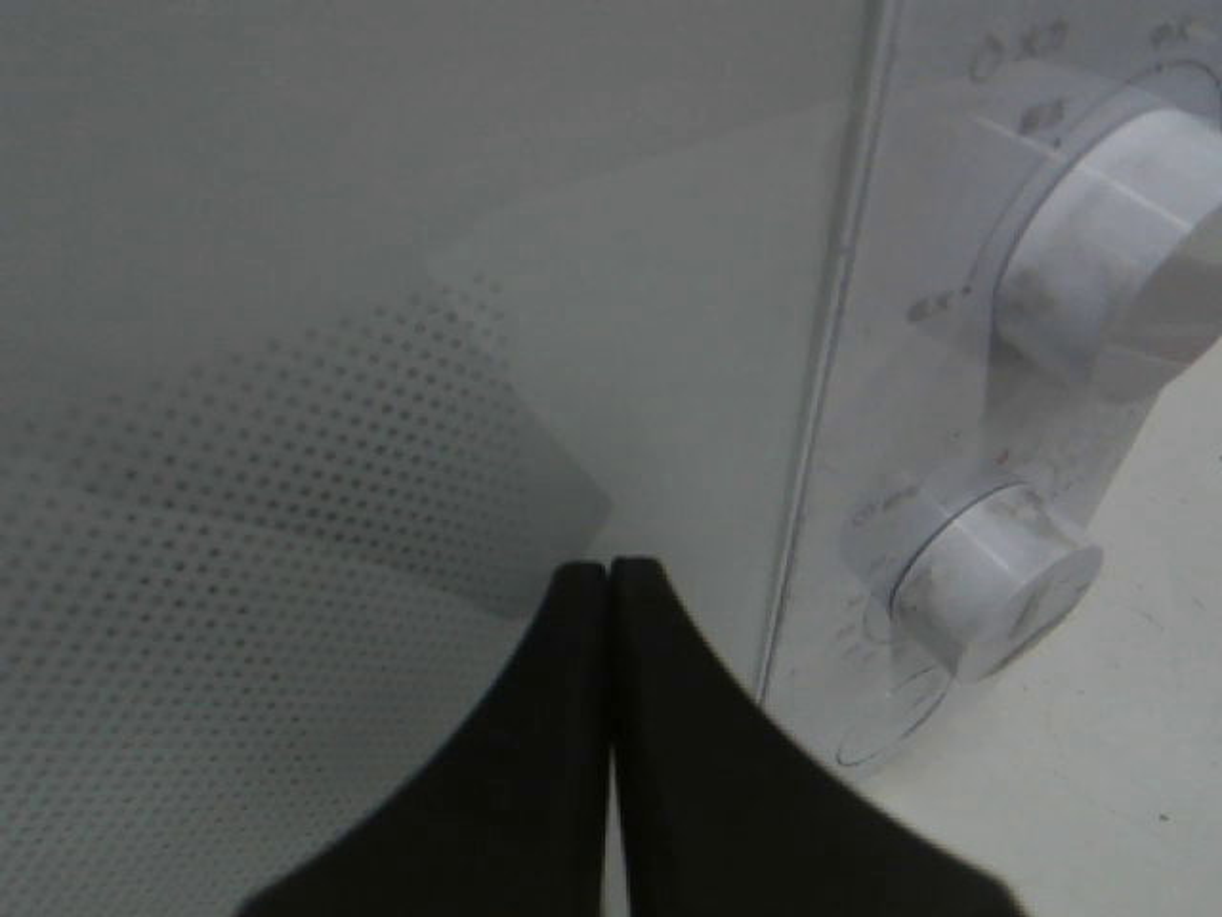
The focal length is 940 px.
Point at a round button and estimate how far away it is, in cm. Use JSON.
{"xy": [999, 577], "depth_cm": 16.7}
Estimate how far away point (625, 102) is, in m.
0.09
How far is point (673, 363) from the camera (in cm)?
11.4
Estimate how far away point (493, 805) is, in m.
0.07
